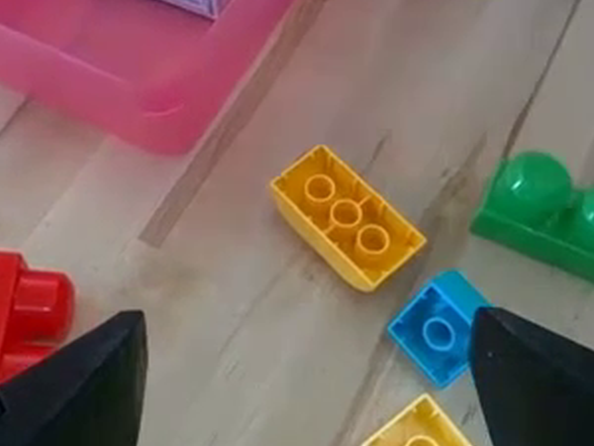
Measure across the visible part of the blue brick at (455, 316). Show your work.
Physical span: about 3.7 cm
Edges: (413, 359), (479, 293)
Apparent span = sqrt((479 - 413)^2 + (359 - 293)^2) = 93 px
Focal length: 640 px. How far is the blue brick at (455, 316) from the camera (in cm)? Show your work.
Depth = focal length * physical span / apparent span = 640 * 3.7 / 93 = 25.5 cm
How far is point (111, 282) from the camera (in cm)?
28.4
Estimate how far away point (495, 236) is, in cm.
28.4
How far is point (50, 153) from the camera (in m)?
0.314
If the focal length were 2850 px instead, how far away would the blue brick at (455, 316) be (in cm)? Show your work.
Depth = focal length * physical span / apparent span = 2850 * 3.7 / 93 = 113.4 cm
